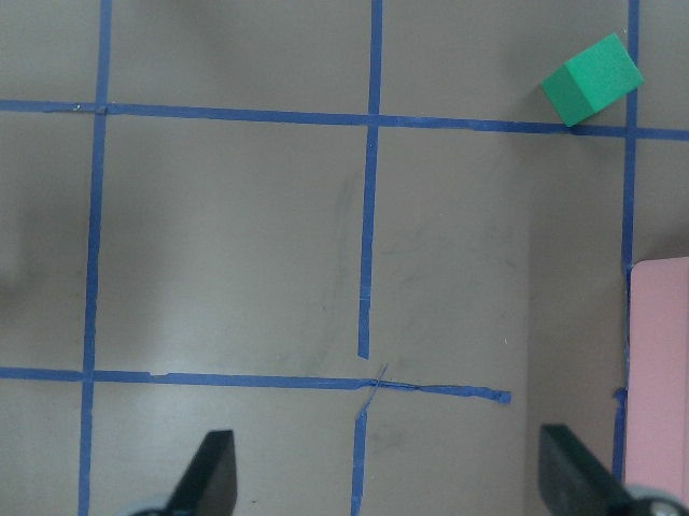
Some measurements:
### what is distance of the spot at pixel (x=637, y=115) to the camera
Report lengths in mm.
449 mm

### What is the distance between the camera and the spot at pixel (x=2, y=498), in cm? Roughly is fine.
44 cm

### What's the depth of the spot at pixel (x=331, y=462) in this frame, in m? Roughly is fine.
0.45 m

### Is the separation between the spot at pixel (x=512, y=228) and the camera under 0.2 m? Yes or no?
no

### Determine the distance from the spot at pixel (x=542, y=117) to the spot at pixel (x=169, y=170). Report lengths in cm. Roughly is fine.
33 cm

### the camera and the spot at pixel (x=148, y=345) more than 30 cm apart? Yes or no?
yes

